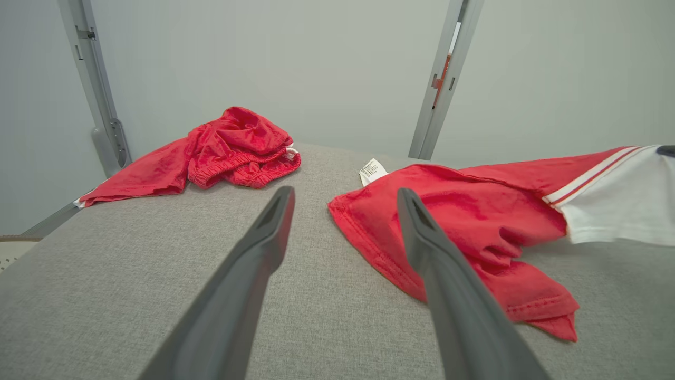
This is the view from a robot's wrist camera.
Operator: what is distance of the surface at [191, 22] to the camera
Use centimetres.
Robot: It's about 67.6 cm away.
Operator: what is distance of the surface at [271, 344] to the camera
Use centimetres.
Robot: It's about 19.0 cm away.
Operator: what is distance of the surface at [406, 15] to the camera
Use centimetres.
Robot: It's about 64.3 cm away.
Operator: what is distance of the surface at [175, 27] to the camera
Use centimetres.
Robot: It's about 68.3 cm away.
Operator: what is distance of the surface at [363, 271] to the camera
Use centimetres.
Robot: It's about 24.9 cm away.
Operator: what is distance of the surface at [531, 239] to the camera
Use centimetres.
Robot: It's about 25.8 cm away.
